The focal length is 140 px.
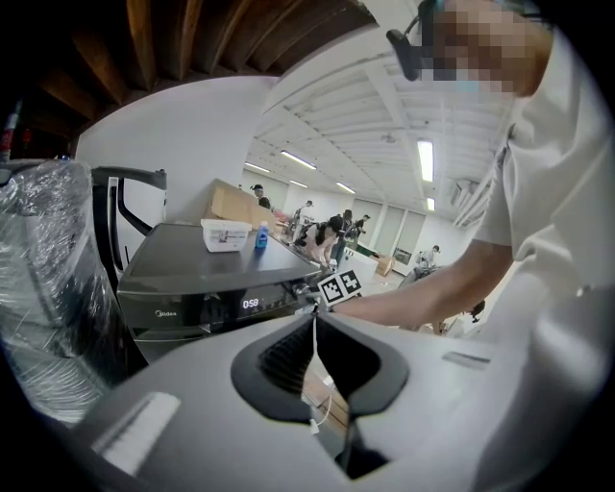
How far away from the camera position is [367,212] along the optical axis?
463.7cm

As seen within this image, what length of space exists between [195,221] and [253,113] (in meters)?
1.37

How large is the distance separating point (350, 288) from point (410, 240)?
4.74 m

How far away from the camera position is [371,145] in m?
2.26

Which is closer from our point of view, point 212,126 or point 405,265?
point 212,126

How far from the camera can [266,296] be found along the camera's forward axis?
0.37 metres

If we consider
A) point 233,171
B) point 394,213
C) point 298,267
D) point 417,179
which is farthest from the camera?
point 394,213

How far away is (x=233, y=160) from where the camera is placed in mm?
1369

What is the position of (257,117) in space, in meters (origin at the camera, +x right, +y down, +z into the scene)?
(-0.635, -1.481, 1.314)

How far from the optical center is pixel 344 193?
15.378 feet

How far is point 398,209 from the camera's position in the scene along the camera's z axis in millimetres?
4214

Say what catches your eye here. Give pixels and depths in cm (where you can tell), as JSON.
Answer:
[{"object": "display", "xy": [250, 303], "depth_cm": 33.8}, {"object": "white cable", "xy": [314, 427]}]

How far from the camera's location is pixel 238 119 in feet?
3.86

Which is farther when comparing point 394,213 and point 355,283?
point 394,213

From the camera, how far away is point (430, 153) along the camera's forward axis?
1.29 metres

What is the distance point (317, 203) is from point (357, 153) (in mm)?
2377

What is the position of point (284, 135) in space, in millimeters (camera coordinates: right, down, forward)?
(-610, -2531, 2867)

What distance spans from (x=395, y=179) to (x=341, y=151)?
1.51m
